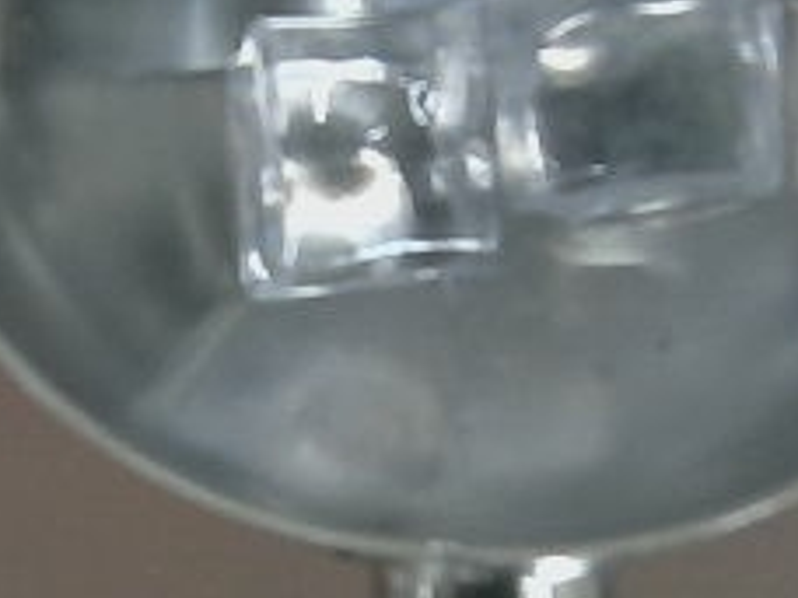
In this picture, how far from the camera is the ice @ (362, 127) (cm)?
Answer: 14.2 cm.
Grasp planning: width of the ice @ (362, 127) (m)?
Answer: 0.023 m.
